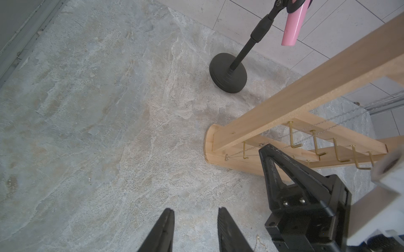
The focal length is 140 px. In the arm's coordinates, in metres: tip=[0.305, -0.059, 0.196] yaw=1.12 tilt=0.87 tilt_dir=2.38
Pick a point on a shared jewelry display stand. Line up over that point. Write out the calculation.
Shared jewelry display stand: pixel (305, 91)
Where the gripper would land: (162, 195)
Gap right in the image ~ 0.132 m
Gap up in the image ~ 0.113 m
Image right, in the arm's axes = (cos(yaw), sin(yaw)) = (cos(1.12), sin(1.12)) = (0.436, 0.900)
Image up, in the arm's axes = (-sin(yaw), cos(yaw)) = (-0.900, 0.436)
Move = gap right * image right + gap up * image up = 0.132 * (0.436, 0.900) + 0.113 * (-0.900, 0.436) = (-0.044, 0.168) m
New position = tip + move = (0.305, -0.059) + (-0.044, 0.168) = (0.261, 0.109) m
Length of the move = sqrt((-0.044)**2 + 0.168**2) = 0.174 m
Lined up already (within 0.02 m)? 0.174 >= 0.02, so no
